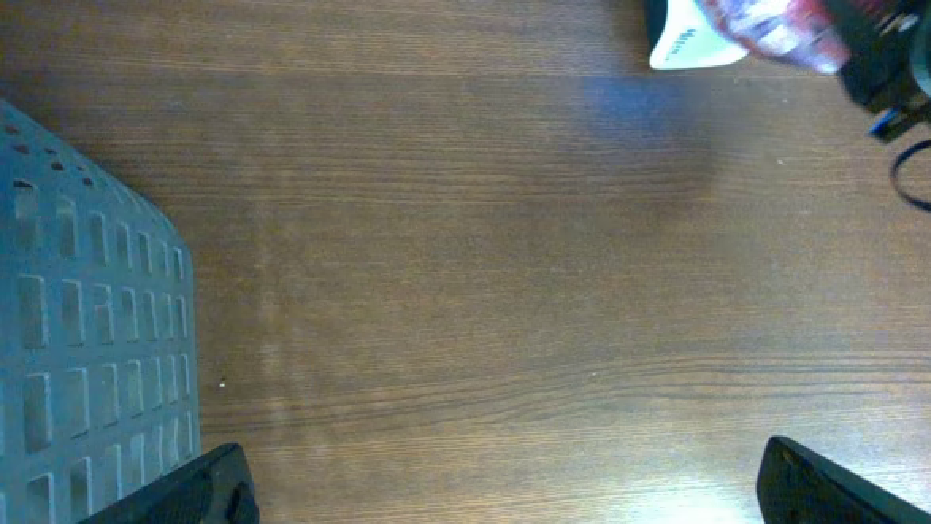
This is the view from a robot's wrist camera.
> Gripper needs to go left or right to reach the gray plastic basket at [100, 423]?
Left.
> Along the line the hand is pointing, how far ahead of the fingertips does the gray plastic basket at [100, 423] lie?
Around 10.8 cm.
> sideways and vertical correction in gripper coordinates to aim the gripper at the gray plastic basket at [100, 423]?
18.3 cm to the left; 8.4 cm down.
